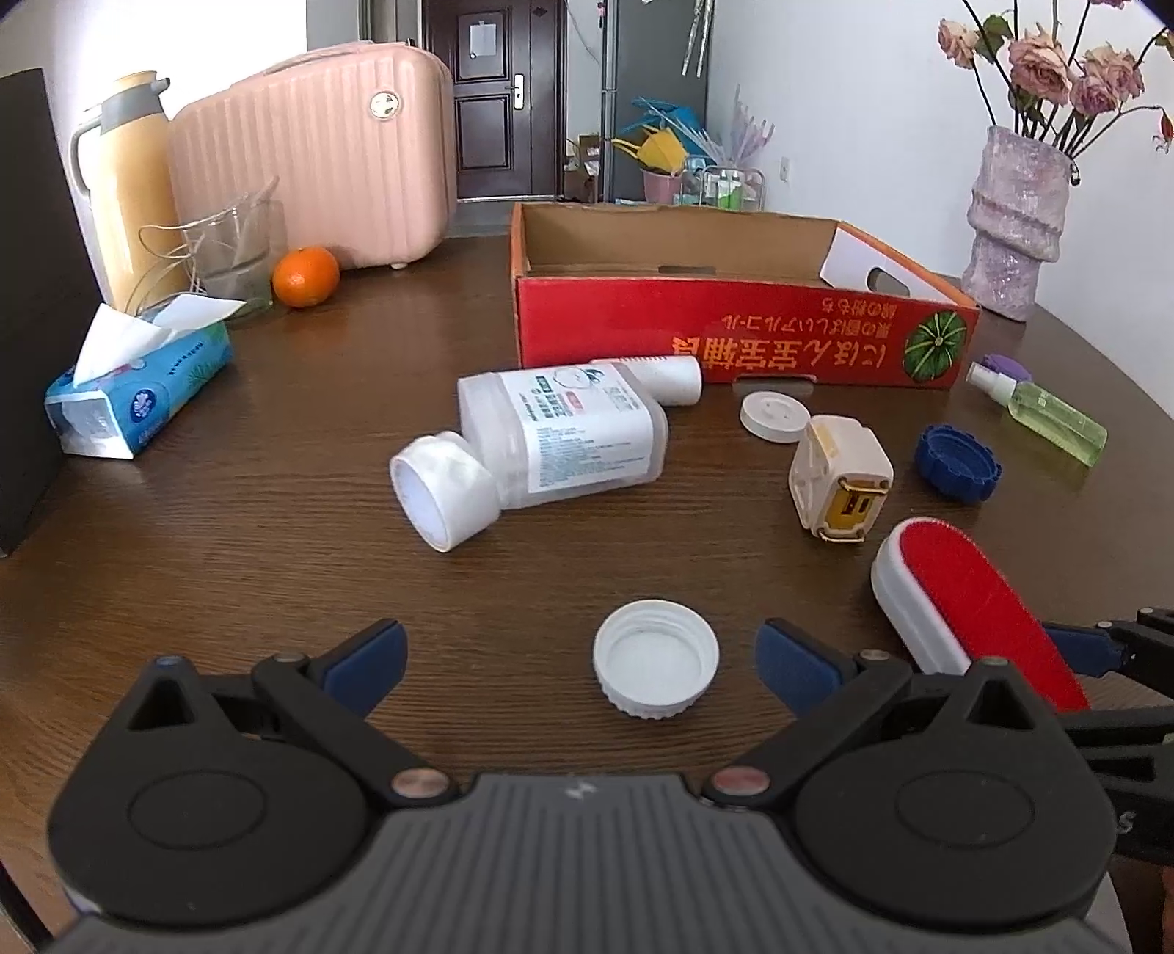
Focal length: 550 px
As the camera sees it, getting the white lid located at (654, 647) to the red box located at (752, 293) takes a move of 7.3 cm right, 16.5 cm up and 11.1 cm forward.
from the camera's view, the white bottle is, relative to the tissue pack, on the right.
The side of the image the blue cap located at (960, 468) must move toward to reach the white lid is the left.
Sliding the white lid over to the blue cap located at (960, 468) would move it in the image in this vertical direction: up.
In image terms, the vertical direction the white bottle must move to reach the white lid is down.
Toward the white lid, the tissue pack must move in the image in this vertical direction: down.
